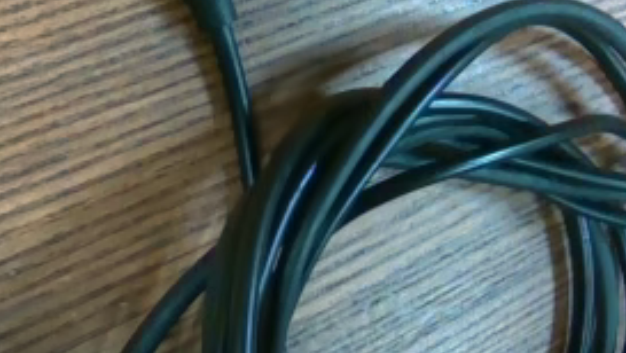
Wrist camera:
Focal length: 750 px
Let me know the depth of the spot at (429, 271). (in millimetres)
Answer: 146 millimeters
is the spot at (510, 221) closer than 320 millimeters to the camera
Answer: yes
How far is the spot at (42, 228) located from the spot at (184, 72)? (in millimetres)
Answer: 33 millimeters
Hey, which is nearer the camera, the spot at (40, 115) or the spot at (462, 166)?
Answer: the spot at (40, 115)
